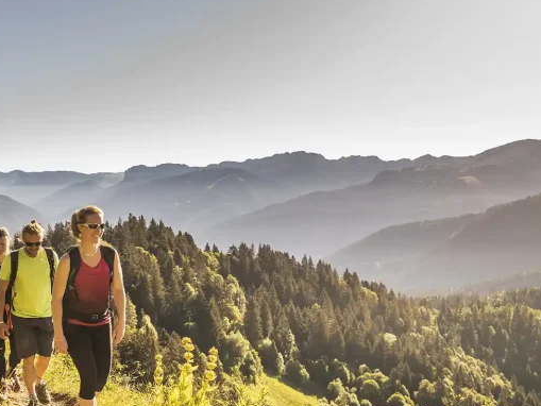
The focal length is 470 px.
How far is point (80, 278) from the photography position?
7.05 meters

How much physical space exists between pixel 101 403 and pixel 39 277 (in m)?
3.32

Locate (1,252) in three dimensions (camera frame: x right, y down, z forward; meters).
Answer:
(-5.42, 1.00, 9.43)

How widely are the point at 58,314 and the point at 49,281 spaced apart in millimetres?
2195

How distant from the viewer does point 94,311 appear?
7.17 metres

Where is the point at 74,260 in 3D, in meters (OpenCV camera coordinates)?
(-2.94, 0.88, 7.03)

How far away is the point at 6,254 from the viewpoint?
30.2 ft

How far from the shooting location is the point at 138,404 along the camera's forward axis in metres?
10.1

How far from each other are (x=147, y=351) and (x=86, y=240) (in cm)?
4491

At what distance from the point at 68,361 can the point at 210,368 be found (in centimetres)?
742

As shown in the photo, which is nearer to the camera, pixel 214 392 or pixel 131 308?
pixel 214 392

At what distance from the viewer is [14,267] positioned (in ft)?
28.7

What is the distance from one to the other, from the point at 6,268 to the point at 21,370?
15.3 ft

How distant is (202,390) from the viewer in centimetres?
919

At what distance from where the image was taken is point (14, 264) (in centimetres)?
876

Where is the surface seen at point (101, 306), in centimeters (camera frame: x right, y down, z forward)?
(-263, 161, 724)

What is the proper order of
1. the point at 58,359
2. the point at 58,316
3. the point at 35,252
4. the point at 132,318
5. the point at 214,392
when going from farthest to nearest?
1. the point at 132,318
2. the point at 58,359
3. the point at 214,392
4. the point at 35,252
5. the point at 58,316

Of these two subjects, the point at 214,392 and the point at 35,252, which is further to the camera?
the point at 214,392

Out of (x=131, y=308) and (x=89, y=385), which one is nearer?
(x=89, y=385)

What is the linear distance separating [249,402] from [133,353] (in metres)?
42.1

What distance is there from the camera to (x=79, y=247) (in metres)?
7.21

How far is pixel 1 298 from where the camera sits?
8719 mm

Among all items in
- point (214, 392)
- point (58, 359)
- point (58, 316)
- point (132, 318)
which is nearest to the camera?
point (58, 316)
